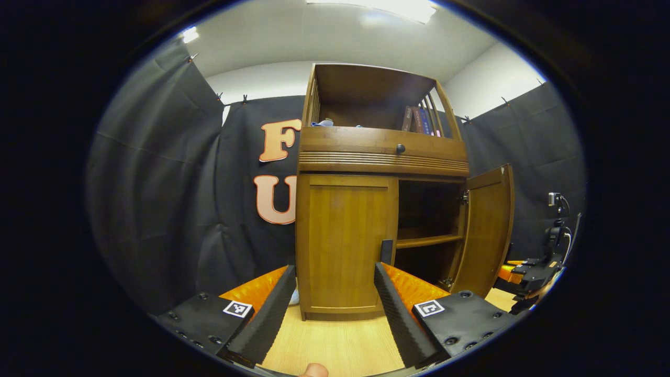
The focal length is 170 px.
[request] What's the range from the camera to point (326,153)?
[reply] 17.8 inches
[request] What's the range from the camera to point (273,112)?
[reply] 40.9 inches
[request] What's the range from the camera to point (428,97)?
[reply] 27.4 inches
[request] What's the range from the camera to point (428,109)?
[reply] 25.9 inches
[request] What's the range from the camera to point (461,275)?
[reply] 15.1 inches
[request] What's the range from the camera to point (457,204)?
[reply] 19.0 inches
